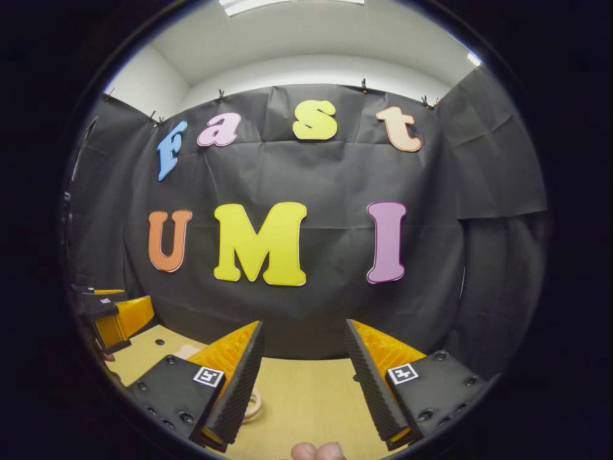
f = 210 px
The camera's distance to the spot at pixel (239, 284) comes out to 761 mm.
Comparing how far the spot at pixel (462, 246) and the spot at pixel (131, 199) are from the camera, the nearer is the spot at pixel (462, 246).
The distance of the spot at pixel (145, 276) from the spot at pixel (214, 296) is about 485 mm.
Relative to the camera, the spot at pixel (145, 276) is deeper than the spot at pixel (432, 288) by 140 mm.
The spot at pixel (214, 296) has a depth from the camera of 772 mm.
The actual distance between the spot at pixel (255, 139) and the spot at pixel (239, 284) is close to 690 mm.
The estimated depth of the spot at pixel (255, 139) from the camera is 815 mm.
